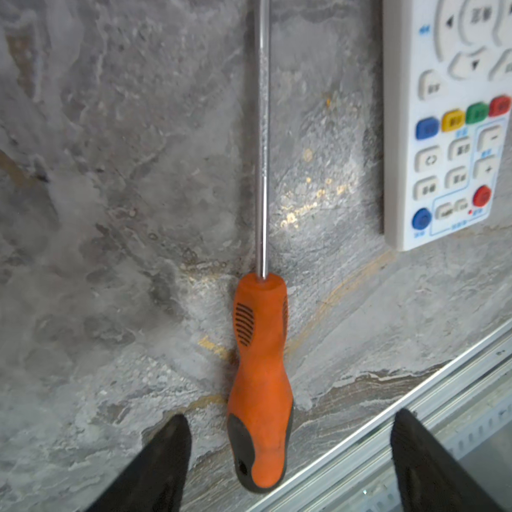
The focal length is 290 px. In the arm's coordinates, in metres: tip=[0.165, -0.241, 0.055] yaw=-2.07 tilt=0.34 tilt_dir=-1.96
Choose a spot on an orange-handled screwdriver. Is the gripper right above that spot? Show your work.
Orange-handled screwdriver: at (260, 381)
Spot straight below the gripper: (267, 375)
Error right in the image ≈ -0.002 m
Error up in the image ≈ -0.002 m
Image right, in the arm's axes = (cos(yaw), sin(yaw)) = (cos(-2.07), sin(-2.07)) = (-0.479, -0.878)
Image up, in the arm's axes = (-sin(yaw), cos(yaw)) = (0.878, -0.479)
Move = error right * image right + error up * image up = -0.002 * (-0.479, -0.878) + (-0.002) * (0.878, -0.479) = (-0.001, 0.003) m
New position = tip + move = (0.165, -0.241) + (-0.001, 0.003) = (0.164, -0.238) m
Distance to move = sqrt((-0.001)^2 + 0.003^2) = 0.003 m
Lined up (within 0.02 m)? 0.003 < 0.02, so yes
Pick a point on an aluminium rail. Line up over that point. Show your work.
Aluminium rail: at (509, 376)
Spot straight below the gripper: (267, 375)
Error right in the image ≈ 0.213 m
Error up in the image ≈ -0.092 m
Image right, in the arm's axes = (cos(yaw), sin(yaw)) = (cos(-2.07), sin(-2.07)) = (-0.479, -0.878)
Image up, in the arm's axes = (-sin(yaw), cos(yaw)) = (0.878, -0.479)
Move = error right * image right + error up * image up = 0.213 * (-0.479, -0.878) + (-0.092) * (0.878, -0.479) = (-0.183, -0.143) m
New position = tip + move = (0.165, -0.241) + (-0.183, -0.143) = (-0.018, -0.384) m
Distance to move = sqrt((-0.183)^2 + (-0.143)^2) = 0.232 m
Lined up already (within 0.02 m)? 0.232 >= 0.02, so no
